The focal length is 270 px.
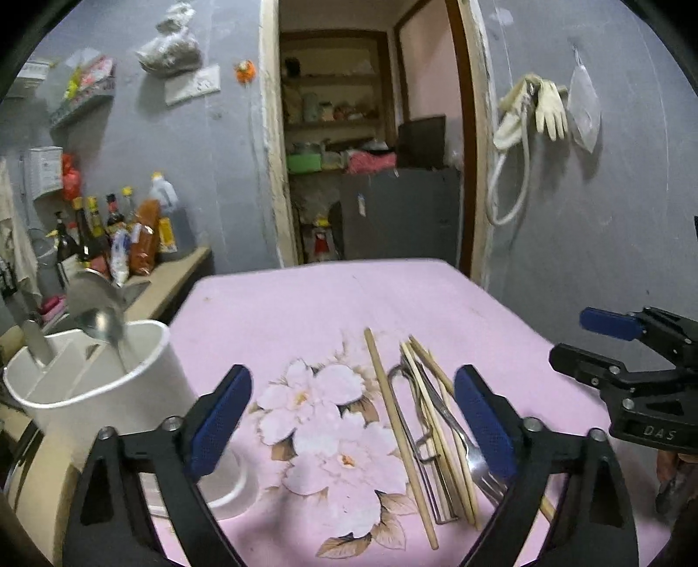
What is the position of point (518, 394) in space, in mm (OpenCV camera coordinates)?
(153, 91, 197)

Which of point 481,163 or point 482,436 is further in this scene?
point 481,163

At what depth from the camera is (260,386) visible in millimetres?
235

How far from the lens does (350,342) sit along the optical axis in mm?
289

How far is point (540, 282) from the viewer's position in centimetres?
78.0

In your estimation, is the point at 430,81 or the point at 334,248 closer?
the point at 430,81

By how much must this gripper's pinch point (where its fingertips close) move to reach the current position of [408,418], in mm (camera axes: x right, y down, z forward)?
(48, 67, 69)

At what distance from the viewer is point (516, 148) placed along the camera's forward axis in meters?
0.700

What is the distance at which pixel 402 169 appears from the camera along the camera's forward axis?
1435mm

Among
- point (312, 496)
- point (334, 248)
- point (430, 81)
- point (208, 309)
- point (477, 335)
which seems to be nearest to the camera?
point (312, 496)

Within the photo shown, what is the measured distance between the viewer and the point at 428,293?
0.374m

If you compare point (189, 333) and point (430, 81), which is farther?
point (430, 81)

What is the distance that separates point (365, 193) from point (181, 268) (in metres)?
0.852

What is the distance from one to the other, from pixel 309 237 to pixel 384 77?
1.395 meters

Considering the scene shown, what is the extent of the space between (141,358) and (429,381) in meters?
0.226

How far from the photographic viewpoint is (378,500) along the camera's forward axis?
0.135m

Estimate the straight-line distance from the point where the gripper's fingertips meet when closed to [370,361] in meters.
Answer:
0.137

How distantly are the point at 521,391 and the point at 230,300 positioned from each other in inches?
15.49

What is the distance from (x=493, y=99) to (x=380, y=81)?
133.5 cm

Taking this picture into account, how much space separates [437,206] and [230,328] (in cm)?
117.3

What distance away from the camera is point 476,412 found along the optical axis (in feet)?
0.260

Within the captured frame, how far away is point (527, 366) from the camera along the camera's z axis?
224 millimetres

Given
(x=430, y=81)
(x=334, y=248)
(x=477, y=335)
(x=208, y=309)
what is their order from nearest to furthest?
(x=477, y=335) < (x=208, y=309) < (x=430, y=81) < (x=334, y=248)

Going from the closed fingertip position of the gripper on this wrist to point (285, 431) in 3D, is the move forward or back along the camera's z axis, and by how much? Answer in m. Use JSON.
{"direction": "forward", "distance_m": 0.060}

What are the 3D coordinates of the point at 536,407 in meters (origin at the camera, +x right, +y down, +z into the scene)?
(0.164, 0.100, 0.179)

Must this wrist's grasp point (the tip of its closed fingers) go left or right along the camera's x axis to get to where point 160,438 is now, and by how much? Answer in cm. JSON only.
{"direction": "left", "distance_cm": 5.5}

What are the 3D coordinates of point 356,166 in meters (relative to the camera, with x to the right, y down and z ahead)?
(0.039, -0.868, 1.679)
